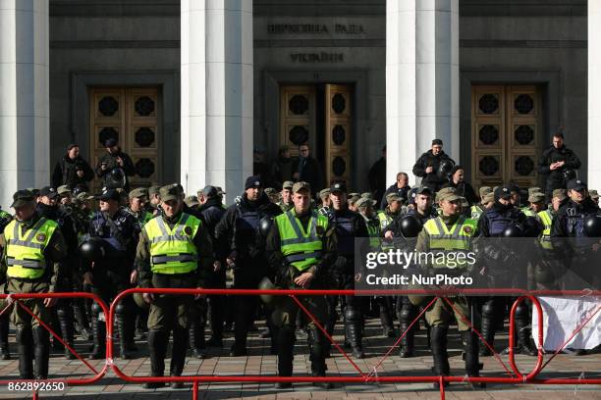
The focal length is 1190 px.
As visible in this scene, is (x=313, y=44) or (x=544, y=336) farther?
(x=313, y=44)

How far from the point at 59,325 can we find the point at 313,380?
575cm

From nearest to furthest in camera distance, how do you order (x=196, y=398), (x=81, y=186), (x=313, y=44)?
(x=196, y=398) → (x=81, y=186) → (x=313, y=44)

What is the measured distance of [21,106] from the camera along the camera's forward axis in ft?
68.7

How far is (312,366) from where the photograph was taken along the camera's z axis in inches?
499

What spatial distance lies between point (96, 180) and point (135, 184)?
99 cm

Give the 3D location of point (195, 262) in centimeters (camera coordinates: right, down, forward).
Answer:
(-113, 67, 1289)

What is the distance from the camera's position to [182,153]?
21.1m

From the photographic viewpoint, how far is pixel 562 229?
49.8 feet

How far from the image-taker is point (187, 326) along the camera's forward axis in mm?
12625

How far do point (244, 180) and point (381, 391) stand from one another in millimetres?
9169

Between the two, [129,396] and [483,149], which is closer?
[129,396]

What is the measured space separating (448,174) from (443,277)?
6869 mm

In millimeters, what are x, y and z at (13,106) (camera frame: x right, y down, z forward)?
(-5023, -1640, 20891)

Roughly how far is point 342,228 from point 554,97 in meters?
13.1

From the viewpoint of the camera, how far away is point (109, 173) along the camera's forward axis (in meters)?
21.2

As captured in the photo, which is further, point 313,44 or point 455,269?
point 313,44

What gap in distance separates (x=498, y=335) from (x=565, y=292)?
504 cm

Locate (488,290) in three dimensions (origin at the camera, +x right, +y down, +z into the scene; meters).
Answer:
(1.84, 0.89, 11.68)

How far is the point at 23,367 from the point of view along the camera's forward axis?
12.8 metres

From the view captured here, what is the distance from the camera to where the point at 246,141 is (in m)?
21.0

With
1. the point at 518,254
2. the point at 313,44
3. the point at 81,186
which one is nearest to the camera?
the point at 518,254

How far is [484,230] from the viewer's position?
1483 cm
